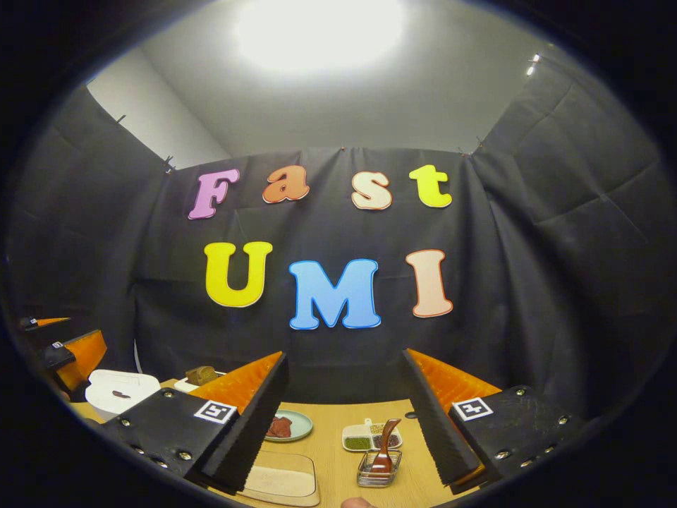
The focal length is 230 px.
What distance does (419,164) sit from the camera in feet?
3.756

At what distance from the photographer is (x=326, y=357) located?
30.63 inches

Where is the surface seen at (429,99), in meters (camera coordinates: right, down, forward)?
(0.935, -1.838, 1.701)

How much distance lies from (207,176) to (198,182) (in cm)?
6.7

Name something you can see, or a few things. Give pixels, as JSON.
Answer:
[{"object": "chopstick holder", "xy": [368, 478]}]

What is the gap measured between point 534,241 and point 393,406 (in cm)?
87.4

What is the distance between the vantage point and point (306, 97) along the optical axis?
1.830m

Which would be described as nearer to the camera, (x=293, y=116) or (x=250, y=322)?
(x=250, y=322)

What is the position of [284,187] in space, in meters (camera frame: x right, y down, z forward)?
(-0.268, -0.375, 1.064)

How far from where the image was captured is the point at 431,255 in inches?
35.03

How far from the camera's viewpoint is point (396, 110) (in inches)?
76.54

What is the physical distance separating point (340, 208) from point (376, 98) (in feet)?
5.977

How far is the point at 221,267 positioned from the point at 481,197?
4.258 ft

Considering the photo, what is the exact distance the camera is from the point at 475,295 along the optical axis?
2.564ft

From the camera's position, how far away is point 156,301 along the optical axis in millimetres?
815

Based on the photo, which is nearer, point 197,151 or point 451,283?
point 451,283

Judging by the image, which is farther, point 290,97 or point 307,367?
point 290,97

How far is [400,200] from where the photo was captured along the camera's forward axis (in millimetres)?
1032
